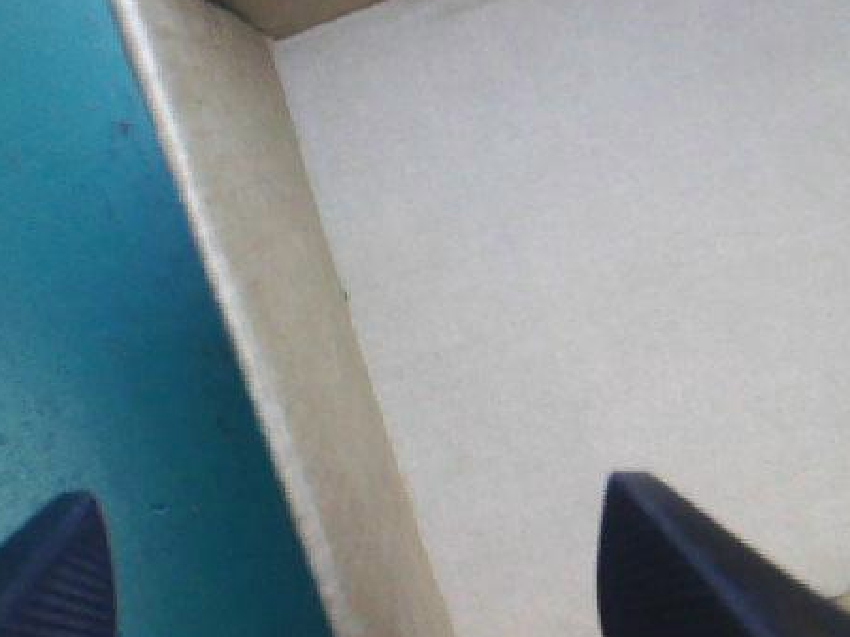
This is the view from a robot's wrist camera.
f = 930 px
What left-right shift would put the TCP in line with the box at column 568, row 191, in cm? Right: 5.5 centimetres.
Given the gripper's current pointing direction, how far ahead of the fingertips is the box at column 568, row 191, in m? 0.126 metres.
